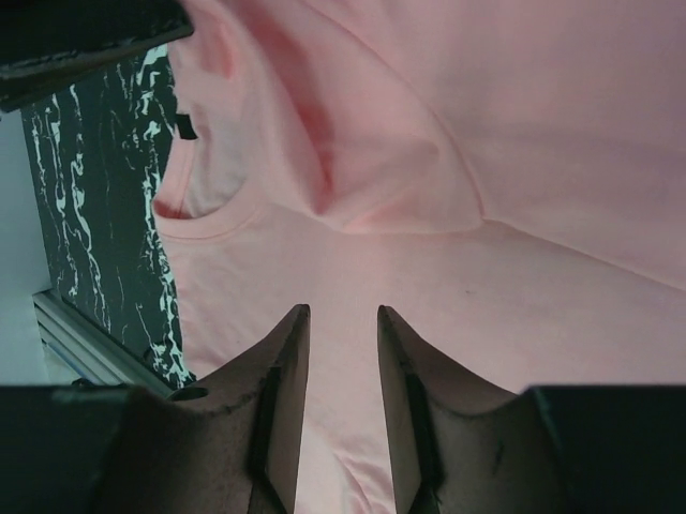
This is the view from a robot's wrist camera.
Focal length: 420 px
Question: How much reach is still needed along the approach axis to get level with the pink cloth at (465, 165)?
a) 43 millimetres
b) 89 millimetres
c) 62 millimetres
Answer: c

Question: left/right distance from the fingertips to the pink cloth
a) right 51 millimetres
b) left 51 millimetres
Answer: a

